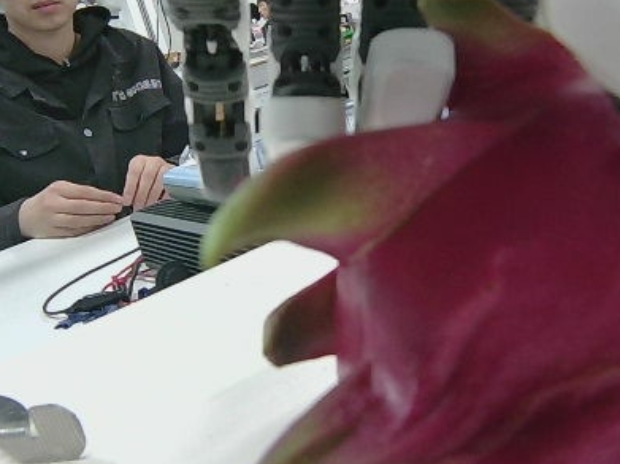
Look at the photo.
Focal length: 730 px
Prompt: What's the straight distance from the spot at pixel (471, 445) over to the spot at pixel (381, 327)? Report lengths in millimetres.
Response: 22 millimetres.

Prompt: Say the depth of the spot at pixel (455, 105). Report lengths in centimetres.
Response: 12.3 centimetres.

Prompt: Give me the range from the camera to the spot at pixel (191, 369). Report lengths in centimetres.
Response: 29.0 centimetres.

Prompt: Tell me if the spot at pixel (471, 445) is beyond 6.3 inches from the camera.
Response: No.

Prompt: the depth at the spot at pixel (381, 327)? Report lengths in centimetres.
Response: 11.8 centimetres.

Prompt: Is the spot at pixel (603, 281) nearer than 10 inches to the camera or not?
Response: Yes.

